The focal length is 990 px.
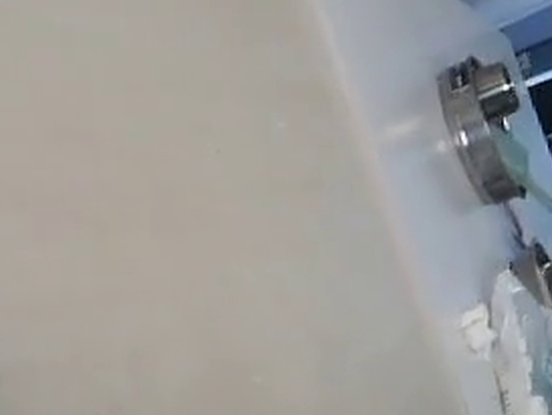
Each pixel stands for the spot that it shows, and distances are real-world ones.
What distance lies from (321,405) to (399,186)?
38.2 cm

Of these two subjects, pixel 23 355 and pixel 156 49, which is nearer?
pixel 23 355

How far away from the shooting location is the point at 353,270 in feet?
2.609

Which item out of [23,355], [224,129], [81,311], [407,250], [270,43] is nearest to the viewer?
[23,355]

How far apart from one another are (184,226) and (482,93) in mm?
820

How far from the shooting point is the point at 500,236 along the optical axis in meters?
1.366

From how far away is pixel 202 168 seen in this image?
604mm

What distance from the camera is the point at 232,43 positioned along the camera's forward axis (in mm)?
735

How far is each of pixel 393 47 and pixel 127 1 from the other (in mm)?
630

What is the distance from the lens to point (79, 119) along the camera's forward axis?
19.31 inches

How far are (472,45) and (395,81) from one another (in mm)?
739

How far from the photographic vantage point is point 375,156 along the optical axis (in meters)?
0.935

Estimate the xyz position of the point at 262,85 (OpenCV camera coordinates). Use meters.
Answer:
(-0.010, -0.093, 0.762)

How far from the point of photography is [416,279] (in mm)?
923

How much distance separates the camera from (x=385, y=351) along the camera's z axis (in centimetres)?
79.2

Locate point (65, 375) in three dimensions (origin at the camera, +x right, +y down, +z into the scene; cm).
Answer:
(-8.6, 6.9, 40.4)

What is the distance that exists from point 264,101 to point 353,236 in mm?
149

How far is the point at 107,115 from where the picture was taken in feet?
1.699

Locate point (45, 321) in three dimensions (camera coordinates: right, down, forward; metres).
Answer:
(-0.095, 0.047, 0.406)

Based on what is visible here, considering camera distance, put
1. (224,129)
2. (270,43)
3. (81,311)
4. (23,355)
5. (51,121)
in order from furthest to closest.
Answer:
(270,43), (224,129), (51,121), (81,311), (23,355)

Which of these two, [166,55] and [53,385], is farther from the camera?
[166,55]

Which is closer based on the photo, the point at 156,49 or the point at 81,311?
the point at 81,311

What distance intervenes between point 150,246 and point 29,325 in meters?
0.121
